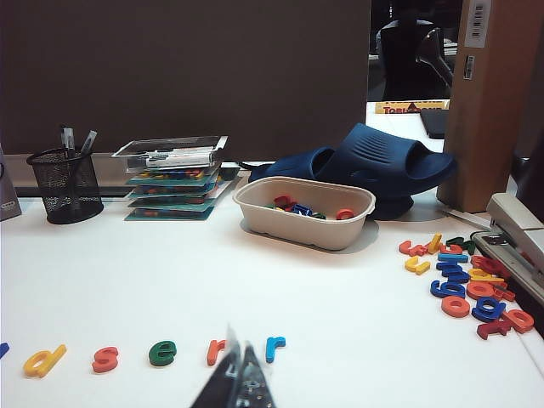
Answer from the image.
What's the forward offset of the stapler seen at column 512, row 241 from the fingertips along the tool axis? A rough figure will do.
Approximately 29cm.
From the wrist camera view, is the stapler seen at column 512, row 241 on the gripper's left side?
no
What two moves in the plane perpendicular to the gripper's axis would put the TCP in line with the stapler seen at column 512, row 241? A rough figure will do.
Right: 27cm; down: 18cm.
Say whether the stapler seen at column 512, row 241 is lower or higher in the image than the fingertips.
Higher.
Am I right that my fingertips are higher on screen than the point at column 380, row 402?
Yes.
